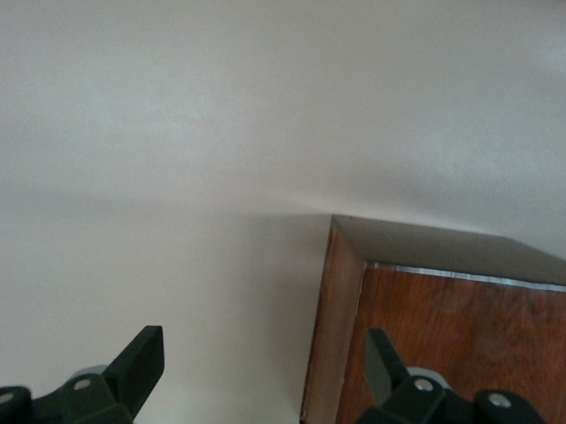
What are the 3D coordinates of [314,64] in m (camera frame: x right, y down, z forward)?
(0.038, -0.202, 0.456)

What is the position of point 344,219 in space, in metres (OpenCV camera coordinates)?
(0.080, 0.005, 0.467)

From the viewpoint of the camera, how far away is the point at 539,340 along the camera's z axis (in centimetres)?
30.0

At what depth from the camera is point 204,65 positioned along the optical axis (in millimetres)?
457

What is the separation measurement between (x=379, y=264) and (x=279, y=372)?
1.116 ft

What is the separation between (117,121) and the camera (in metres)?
0.472

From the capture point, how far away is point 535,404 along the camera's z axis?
31.2 centimetres

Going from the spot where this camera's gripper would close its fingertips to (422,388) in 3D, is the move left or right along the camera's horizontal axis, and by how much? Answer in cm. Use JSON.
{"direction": "right", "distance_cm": 5.2}

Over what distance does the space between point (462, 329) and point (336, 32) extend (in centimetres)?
38.3

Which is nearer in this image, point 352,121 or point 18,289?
point 352,121

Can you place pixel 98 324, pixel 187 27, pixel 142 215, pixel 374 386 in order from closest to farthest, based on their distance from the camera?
pixel 374 386 → pixel 187 27 → pixel 142 215 → pixel 98 324

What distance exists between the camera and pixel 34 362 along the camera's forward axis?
1.777 ft

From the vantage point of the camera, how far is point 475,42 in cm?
44.9

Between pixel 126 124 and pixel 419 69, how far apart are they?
407mm

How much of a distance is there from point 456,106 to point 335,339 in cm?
35.0

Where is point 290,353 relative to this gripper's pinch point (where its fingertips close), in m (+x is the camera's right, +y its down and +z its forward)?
(0.018, 0.155, 0.373)

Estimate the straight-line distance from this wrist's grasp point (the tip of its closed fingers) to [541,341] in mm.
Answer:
277

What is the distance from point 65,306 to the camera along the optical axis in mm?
524

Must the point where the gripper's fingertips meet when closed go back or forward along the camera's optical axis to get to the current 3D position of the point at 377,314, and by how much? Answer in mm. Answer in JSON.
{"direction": "forward", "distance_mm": 132}

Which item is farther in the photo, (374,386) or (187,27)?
(187,27)

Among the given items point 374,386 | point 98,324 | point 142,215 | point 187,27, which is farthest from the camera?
point 98,324

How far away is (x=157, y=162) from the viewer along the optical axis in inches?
19.00

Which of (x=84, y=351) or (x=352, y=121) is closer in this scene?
(x=352, y=121)

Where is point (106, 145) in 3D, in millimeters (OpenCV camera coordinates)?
(-252, -99, 478)

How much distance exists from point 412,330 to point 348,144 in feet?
0.880

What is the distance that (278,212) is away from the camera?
495 millimetres

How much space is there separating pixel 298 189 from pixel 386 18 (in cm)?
25.2
